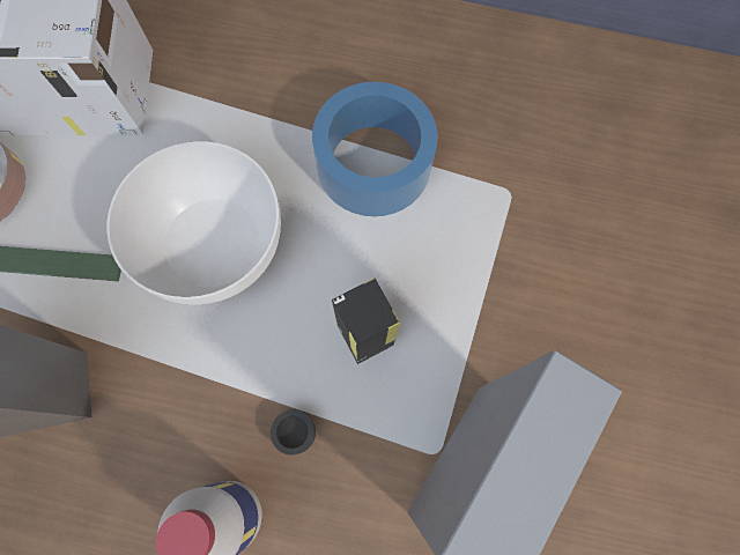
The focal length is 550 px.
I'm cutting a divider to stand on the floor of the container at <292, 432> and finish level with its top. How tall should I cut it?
1.3 centimeters.
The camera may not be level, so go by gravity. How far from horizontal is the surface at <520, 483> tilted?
0°.
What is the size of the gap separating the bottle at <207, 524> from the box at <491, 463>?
10.9 centimeters.
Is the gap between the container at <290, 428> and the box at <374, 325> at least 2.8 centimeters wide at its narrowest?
Yes.
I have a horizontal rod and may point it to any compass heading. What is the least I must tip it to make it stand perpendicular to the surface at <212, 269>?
90°.
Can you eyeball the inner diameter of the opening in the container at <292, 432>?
2.4 centimeters.
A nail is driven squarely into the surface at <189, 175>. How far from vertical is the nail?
63°.
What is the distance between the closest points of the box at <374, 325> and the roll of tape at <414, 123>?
8.2 centimeters.
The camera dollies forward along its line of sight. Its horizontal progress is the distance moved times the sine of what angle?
17°.
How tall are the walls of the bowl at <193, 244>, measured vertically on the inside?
5.4 centimeters.
